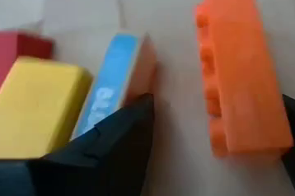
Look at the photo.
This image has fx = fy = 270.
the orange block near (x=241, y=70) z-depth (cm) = 9
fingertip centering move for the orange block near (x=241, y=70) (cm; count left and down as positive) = (-1, -2)
